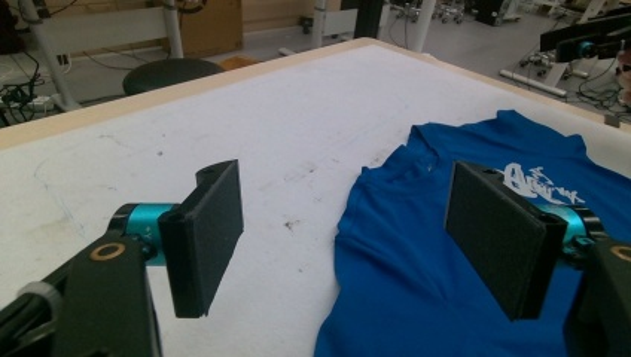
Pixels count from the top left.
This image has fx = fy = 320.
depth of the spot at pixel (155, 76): 0.977 meters
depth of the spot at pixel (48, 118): 0.345 meters
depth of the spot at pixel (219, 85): 0.450 meters
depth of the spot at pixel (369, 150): 0.362 meters
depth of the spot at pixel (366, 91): 0.489 meters
